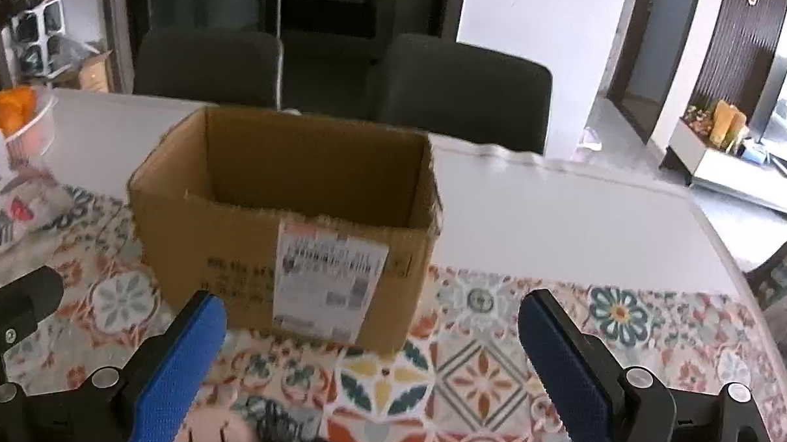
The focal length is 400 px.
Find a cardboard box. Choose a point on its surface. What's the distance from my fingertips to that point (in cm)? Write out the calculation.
Where the fingertips would meet: at (374, 294), depth ~ 12.9 cm
Cardboard box: at (233, 178), depth ~ 42.4 cm
Ahead = object depth - fingertip depth = 42.4 - 12.9 = 29.5 cm
Right of the fingertips ~ -15.2 cm
Down from the fingertips ~ -4.3 cm
Straight-line distance = sqrt(ahead**2 + right**2 + down**2) = sqrt(29.5**2 + (-15.2)**2 + (-4.3)**2) = 33.5 cm
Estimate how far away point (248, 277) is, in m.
0.298
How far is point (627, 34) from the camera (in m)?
2.894
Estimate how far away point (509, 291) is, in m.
0.420
